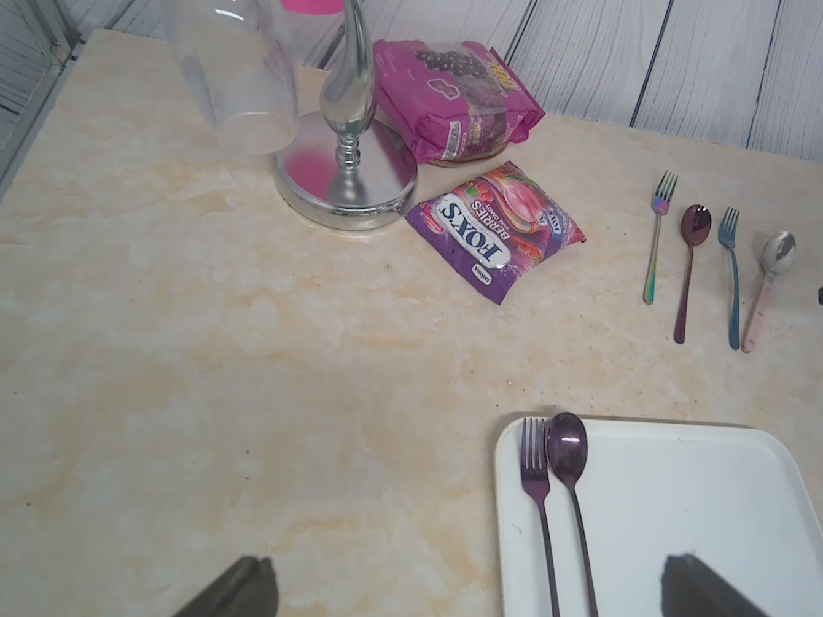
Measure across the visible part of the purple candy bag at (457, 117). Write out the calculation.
True size ~ 13.5 cm
Edges: (457, 163), (459, 44)
Size in pixels = sqrt((459 - 457)**2 + (163 - 44)**2) = 119 px
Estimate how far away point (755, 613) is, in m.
0.070
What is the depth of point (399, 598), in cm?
27.4
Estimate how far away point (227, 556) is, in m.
0.262
